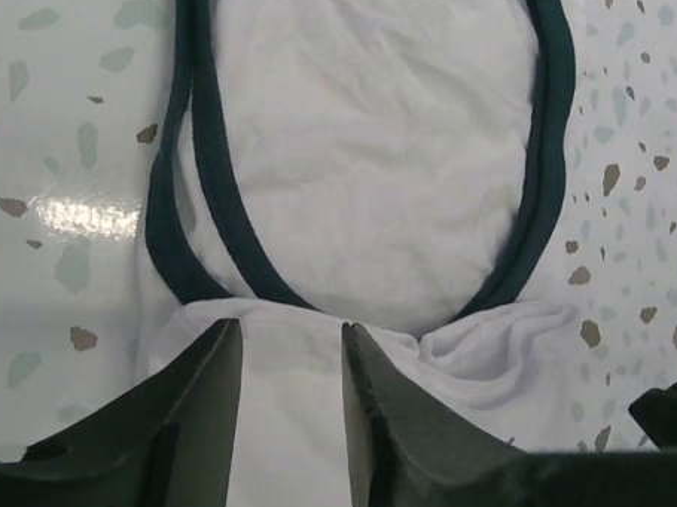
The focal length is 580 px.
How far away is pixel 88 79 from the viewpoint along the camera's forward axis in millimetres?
220

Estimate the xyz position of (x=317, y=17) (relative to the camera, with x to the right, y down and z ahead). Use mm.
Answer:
(-10, -112, 270)

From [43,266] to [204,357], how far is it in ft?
0.43

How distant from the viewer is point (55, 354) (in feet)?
0.71

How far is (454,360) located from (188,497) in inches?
8.94

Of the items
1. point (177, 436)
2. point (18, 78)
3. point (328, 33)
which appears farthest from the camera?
point (328, 33)

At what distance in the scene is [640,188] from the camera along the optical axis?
40.0 cm

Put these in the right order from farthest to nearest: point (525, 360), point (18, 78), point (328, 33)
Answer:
point (525, 360)
point (328, 33)
point (18, 78)

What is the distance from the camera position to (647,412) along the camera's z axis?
22.9 centimetres

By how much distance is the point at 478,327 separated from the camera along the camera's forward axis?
1.003 ft

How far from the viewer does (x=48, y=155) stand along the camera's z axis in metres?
0.21

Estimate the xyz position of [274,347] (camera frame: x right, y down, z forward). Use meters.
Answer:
(-0.027, 0.039, 0.245)

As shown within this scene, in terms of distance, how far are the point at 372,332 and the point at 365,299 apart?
0.061ft

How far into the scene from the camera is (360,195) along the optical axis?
284 mm

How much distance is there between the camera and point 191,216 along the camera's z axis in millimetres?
235

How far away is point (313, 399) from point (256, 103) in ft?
0.45

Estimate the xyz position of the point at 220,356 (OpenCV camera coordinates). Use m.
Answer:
(-0.023, 0.020, 0.114)

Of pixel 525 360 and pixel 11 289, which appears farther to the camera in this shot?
pixel 525 360

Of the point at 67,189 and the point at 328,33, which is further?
the point at 328,33

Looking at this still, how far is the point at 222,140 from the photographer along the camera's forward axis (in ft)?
0.76

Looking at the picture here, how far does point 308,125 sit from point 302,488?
0.17 meters

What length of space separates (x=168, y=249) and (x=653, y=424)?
20.0 centimetres

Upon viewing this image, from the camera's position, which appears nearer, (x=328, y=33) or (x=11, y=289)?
(x=11, y=289)
